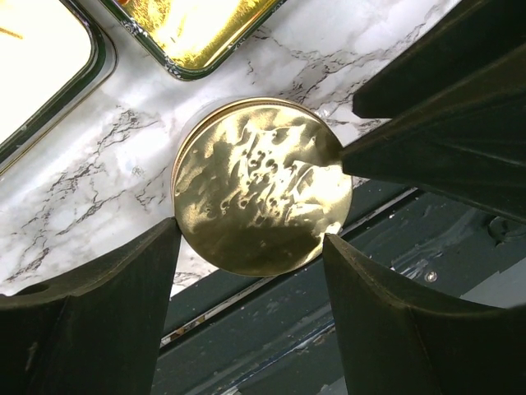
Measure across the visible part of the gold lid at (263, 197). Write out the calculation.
Actual span ≈ 8.4 cm
Edge pixels: (234, 101), (286, 273)
Span in pixels = sqrt((286 - 234)^2 + (273 - 101)^2) = 180 px
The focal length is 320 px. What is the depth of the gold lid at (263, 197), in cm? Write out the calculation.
Depth = focal length * actual span / span in pixels = 320 * 8.4 / 180 = 14.9 cm
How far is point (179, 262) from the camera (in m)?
0.22
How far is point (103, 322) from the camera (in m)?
0.08
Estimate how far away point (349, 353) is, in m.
0.11
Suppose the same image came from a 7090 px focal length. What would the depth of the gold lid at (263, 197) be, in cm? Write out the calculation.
Depth = focal length * actual span / span in pixels = 7090 * 8.4 / 180 = 330.9 cm
